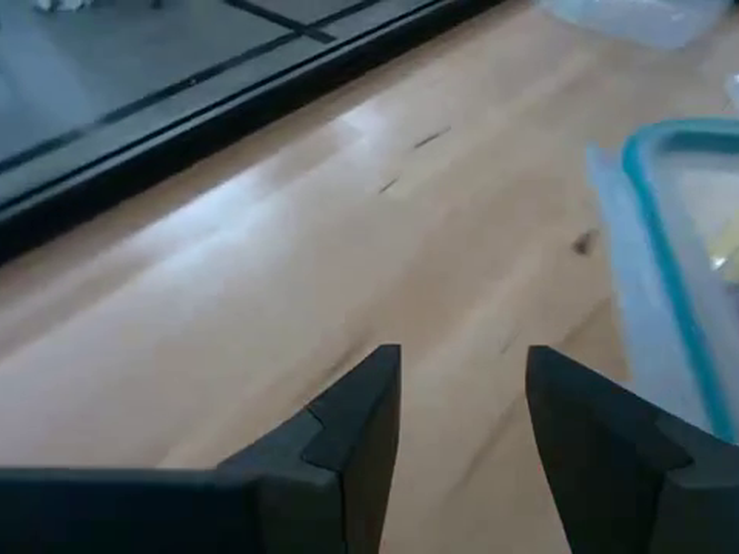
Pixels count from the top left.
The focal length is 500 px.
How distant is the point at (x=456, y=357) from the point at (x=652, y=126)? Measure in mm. 200 millimetres
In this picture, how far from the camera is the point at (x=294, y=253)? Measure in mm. 247 millimetres
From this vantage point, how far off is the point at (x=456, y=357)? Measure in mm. 201 millimetres
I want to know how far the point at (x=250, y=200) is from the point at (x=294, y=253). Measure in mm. 50 millimetres
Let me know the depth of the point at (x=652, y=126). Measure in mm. 283 millimetres
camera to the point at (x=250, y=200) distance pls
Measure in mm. 276 millimetres
